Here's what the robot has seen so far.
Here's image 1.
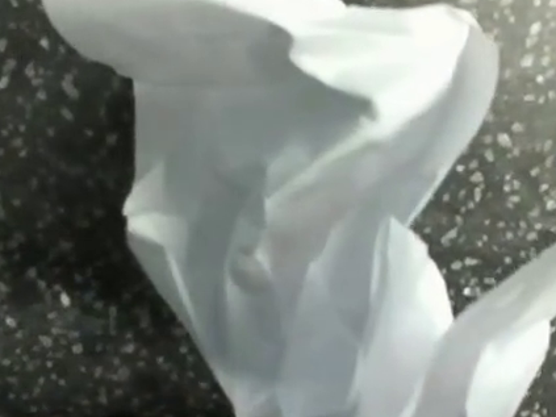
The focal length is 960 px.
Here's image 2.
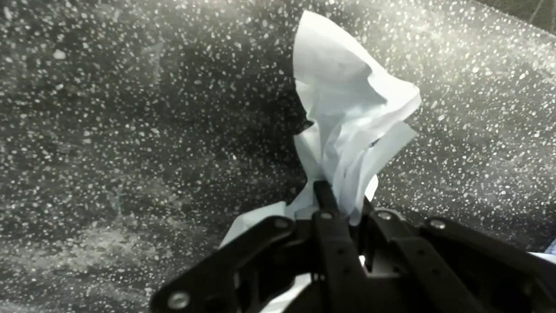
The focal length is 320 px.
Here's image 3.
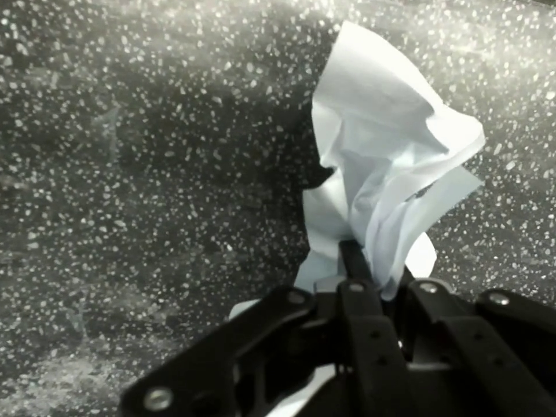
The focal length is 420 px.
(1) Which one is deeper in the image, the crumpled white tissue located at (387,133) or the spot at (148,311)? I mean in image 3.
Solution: the spot at (148,311)
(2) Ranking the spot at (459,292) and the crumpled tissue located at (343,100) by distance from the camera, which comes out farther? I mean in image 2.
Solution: the crumpled tissue located at (343,100)
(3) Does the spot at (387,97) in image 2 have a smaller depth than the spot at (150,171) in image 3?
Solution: yep
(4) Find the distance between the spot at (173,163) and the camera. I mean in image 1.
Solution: around 15.9 centimeters
